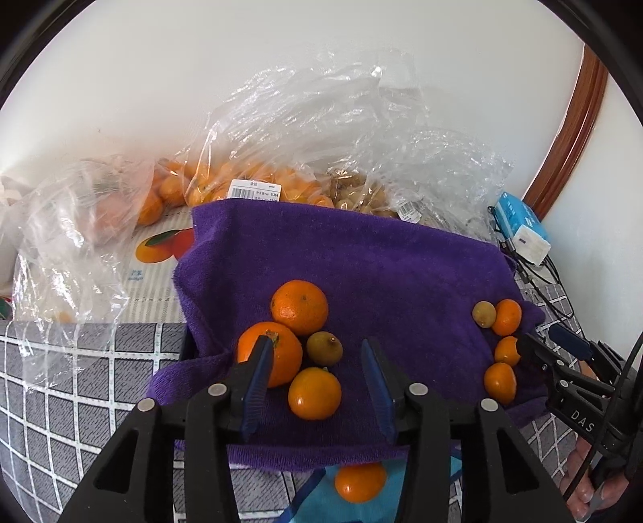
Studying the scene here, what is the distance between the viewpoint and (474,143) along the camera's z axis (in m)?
0.25

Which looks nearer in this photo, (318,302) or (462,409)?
(462,409)

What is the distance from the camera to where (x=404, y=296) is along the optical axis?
22.3 centimetres

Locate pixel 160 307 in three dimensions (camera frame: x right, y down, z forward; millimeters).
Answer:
(-130, 24, 175)

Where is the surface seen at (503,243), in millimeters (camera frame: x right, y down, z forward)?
(313, -61, 327)

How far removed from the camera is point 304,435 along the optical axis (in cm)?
13.7

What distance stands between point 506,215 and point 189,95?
0.56 m

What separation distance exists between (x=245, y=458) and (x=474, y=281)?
0.29m

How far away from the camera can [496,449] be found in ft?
0.14

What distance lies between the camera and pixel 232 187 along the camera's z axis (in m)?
0.23

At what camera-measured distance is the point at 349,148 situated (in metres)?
0.28

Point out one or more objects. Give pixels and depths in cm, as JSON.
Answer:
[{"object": "purple towel", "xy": [381, 261], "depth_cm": 24.5}]

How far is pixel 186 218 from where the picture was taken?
24.5 cm

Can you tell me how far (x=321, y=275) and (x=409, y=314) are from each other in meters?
0.09

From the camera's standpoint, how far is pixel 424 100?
0.855ft

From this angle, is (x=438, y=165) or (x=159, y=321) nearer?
(x=159, y=321)

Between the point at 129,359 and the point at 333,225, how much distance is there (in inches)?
8.35

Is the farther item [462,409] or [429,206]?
[429,206]
